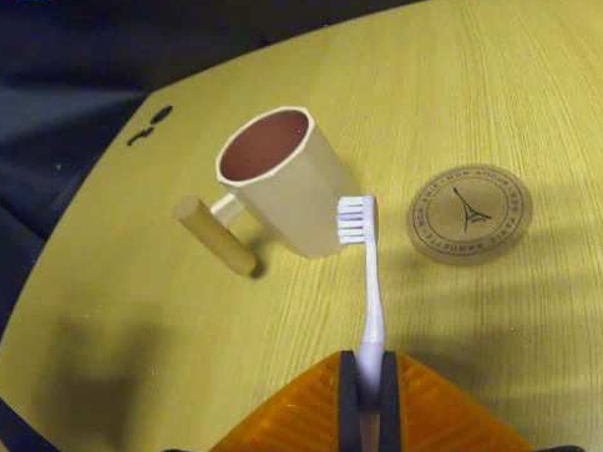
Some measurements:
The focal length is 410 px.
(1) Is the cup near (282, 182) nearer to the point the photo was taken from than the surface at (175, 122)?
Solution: yep
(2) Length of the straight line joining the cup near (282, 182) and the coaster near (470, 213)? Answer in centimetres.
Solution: about 13.9cm
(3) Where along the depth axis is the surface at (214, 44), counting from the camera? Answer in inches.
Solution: about 25.2in
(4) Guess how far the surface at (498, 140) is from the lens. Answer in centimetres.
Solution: about 30.1cm
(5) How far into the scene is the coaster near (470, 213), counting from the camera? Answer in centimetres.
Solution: about 27.6cm
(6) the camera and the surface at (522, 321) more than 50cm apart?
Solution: nope
